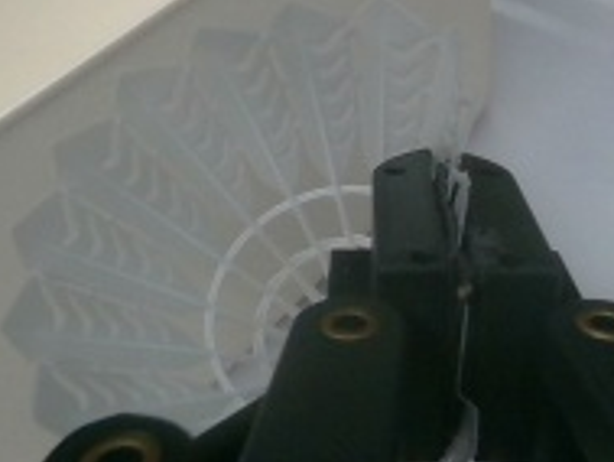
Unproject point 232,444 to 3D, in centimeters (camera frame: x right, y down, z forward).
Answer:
(-0.7, 2.0, 7.0)

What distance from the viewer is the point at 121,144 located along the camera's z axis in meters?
0.16

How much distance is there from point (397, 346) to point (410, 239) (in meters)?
0.02

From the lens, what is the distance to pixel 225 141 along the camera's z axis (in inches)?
6.72

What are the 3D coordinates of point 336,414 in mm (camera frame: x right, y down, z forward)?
(3, 16, 62)

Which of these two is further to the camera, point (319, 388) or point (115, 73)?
point (115, 73)

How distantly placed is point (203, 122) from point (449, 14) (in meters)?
0.10

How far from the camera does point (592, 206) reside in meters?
0.27

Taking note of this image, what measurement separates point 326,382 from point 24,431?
0.513 ft

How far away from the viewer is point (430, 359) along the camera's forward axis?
8.1cm

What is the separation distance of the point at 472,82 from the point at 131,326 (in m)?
0.16

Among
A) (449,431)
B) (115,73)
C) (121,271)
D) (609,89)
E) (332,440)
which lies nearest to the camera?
(332,440)

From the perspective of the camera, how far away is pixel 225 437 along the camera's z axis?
70 millimetres

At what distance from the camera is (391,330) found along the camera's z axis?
0.239 feet

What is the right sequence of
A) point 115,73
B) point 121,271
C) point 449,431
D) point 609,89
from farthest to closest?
1. point 609,89
2. point 121,271
3. point 115,73
4. point 449,431

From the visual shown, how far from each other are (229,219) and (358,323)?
10.5 cm

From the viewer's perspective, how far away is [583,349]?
0.07 metres

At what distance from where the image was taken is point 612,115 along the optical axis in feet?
0.94

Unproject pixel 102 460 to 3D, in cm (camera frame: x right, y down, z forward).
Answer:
(-1.7, 1.9, 6.2)

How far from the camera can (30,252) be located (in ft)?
0.52

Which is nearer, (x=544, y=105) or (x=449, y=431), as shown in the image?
(x=449, y=431)

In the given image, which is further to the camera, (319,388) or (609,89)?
(609,89)

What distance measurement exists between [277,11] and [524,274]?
11.4 cm
